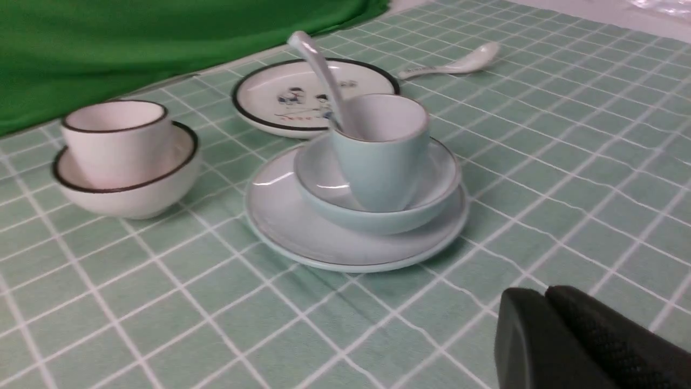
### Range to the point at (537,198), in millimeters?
Roughly 422 millimeters.

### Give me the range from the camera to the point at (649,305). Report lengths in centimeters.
Roughly 32.6 centimeters.

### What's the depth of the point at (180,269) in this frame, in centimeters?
Roughly 36.1 centimeters.

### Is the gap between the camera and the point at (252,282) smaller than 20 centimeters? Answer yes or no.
No.

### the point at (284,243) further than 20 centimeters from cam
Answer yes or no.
Yes.

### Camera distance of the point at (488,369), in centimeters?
Roughly 29.0 centimeters.

